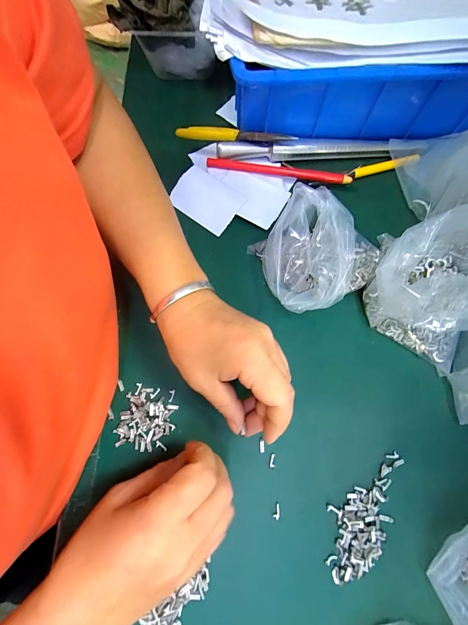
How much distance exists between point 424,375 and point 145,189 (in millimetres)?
297

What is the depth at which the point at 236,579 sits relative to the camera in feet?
0.74

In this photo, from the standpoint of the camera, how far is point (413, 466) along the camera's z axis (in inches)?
9.78

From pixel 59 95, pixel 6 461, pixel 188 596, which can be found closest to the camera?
pixel 6 461

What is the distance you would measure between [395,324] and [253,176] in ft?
0.70

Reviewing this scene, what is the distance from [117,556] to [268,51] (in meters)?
0.40

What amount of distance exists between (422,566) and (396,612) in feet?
0.12

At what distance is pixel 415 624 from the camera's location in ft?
0.71

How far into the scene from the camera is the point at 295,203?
273mm

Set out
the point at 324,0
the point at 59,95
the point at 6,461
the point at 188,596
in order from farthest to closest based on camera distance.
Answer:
the point at 324,0, the point at 188,596, the point at 59,95, the point at 6,461

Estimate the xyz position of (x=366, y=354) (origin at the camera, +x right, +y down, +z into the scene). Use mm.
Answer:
(127, 40, 280)

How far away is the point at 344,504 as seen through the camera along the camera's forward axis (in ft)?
0.79

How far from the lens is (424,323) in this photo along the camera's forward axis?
265mm

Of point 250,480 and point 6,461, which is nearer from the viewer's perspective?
point 6,461

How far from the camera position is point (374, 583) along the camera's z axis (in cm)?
22.5

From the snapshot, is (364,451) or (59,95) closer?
(59,95)

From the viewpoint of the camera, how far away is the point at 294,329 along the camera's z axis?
0.29 metres

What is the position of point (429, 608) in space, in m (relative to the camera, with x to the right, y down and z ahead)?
(0.149, 0.226, 0.222)

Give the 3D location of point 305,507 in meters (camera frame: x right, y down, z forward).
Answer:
(0.059, 0.160, 0.240)

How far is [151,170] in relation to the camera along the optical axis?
0.24 metres

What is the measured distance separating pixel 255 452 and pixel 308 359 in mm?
97

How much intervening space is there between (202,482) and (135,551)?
47 millimetres

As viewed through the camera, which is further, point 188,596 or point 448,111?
point 448,111
